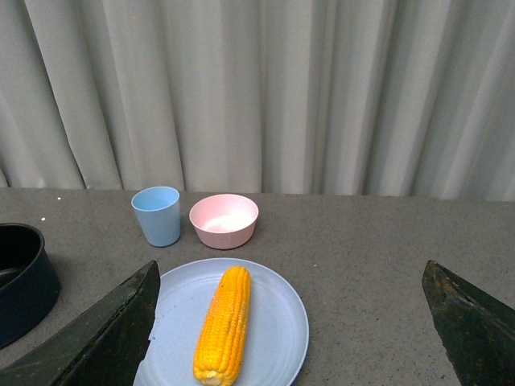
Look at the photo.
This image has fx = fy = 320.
Which direction along the image's vertical axis must the gripper shift to point at the plate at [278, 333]?
Options: down | up
down

Measured only along the gripper's pointing direction, how far away from the fingertips is the plate?
Options: 33.2 centimetres | 17.9 centimetres | 61.8 centimetres | 115.0 centimetres
17.9 centimetres

